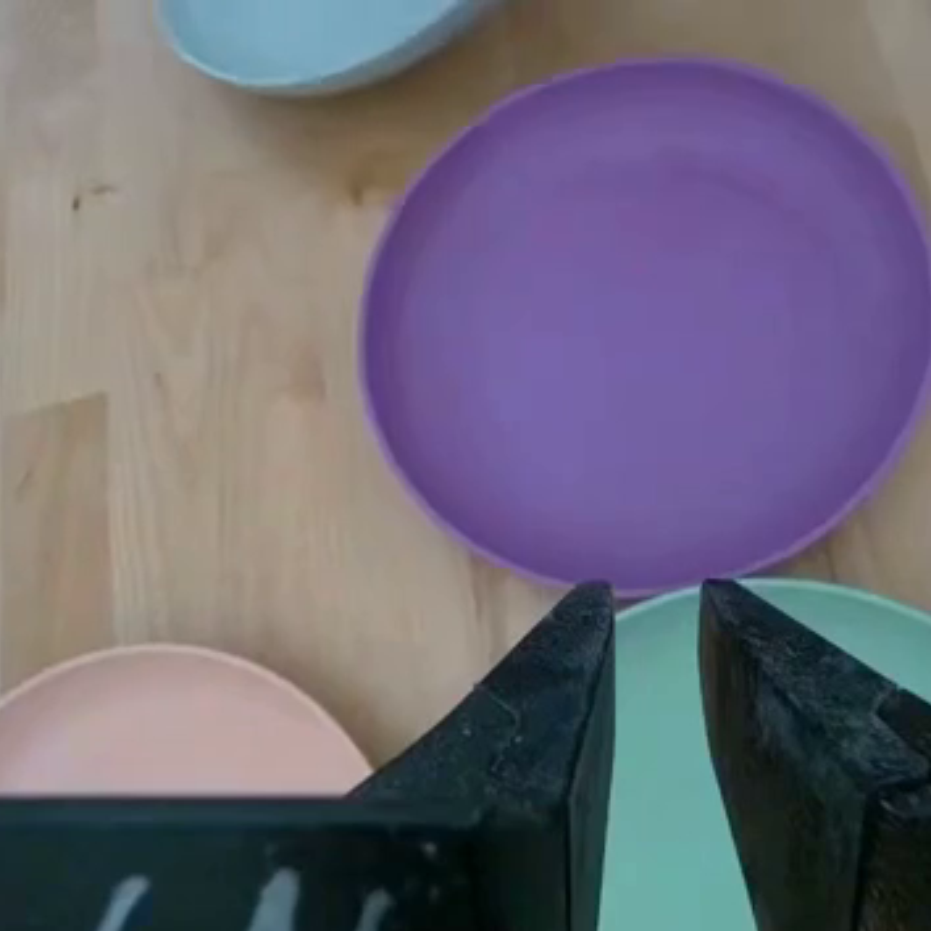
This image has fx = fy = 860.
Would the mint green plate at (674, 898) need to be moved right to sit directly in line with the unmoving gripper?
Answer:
no
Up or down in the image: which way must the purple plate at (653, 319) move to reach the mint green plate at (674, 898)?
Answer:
down
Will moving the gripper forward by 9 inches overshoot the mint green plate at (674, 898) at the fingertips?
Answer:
yes
